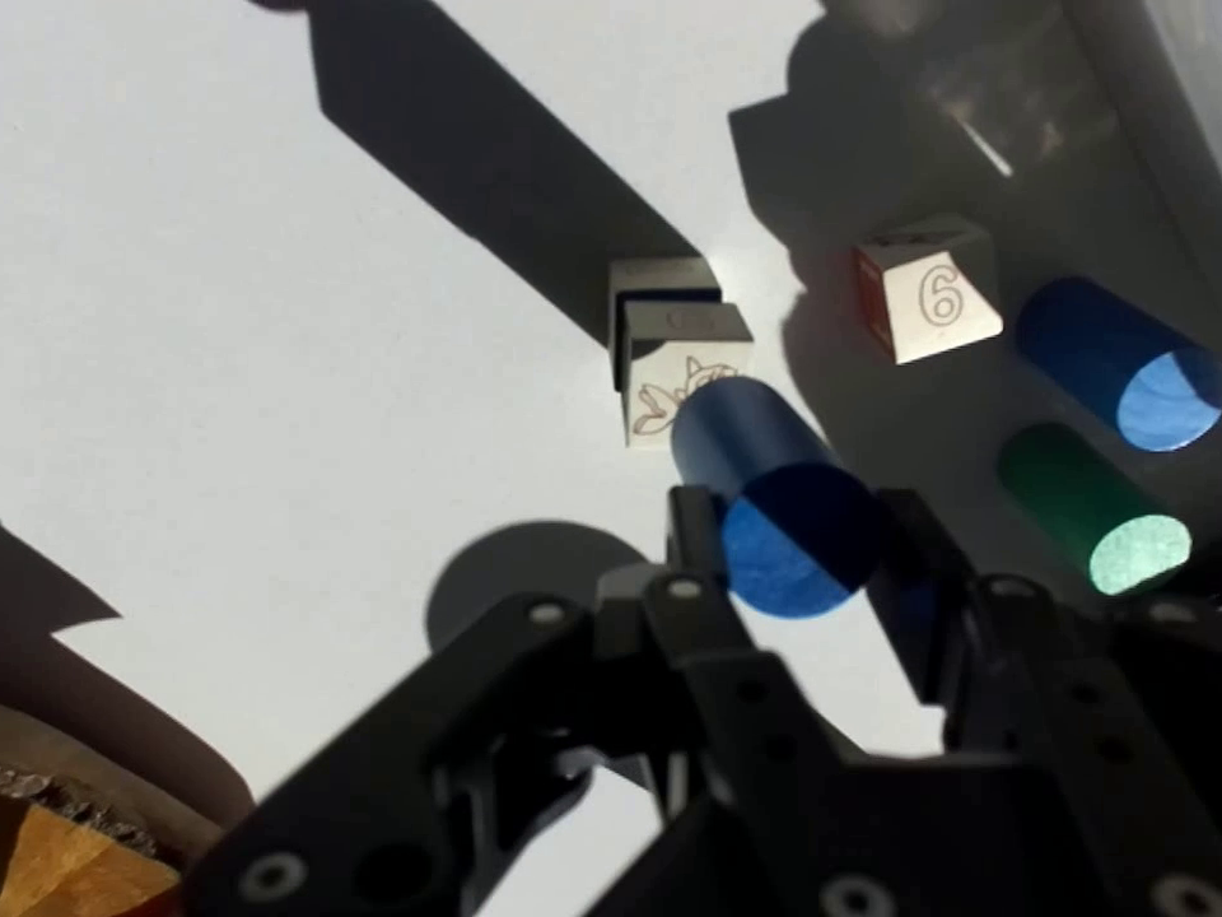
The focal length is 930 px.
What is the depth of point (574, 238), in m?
0.269
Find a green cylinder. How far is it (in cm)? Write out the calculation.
Location: (1092, 510)
Edges: (1016, 433), (1158, 575)
Span in pixels = sqrt((1158 - 1016)^2 + (575 - 433)^2) = 201 px
Physical span ≈ 6.3 cm
Depth = focal length * physical span / span in pixels = 930 * 6.3 / 201 = 29.1 cm
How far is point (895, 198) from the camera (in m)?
0.270
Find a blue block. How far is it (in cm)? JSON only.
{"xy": [742, 431], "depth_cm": 18.2}
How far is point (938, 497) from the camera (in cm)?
31.9
